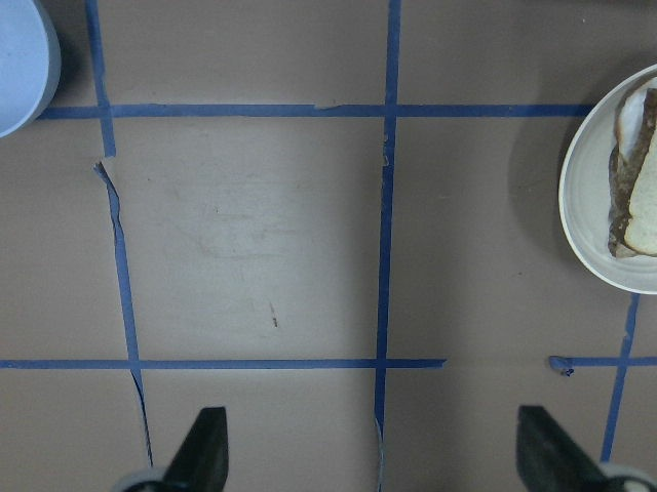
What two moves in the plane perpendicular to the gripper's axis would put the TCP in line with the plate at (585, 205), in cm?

20.7cm right and 6.5cm up.

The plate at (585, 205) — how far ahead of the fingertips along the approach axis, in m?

Approximately 0.265m.

